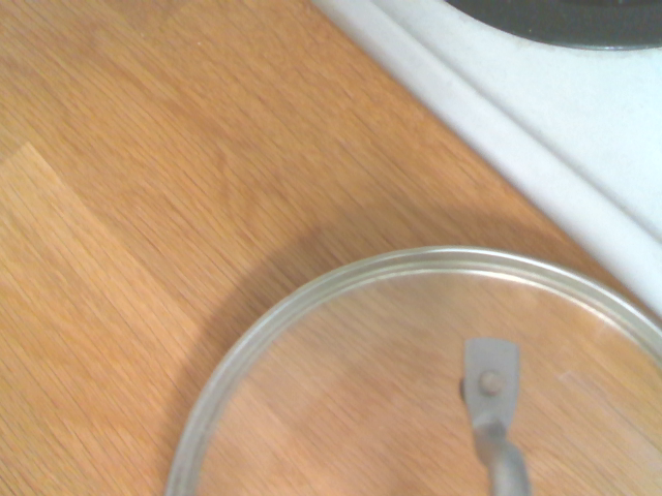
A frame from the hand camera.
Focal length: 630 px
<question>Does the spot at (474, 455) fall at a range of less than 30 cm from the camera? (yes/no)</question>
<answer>yes</answer>
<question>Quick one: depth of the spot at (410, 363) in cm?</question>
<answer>19.0 cm</answer>
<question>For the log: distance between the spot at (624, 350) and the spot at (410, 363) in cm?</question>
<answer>6.3 cm</answer>
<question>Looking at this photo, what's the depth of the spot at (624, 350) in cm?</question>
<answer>18.7 cm</answer>
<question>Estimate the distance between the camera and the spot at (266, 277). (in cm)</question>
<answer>19.8 cm</answer>
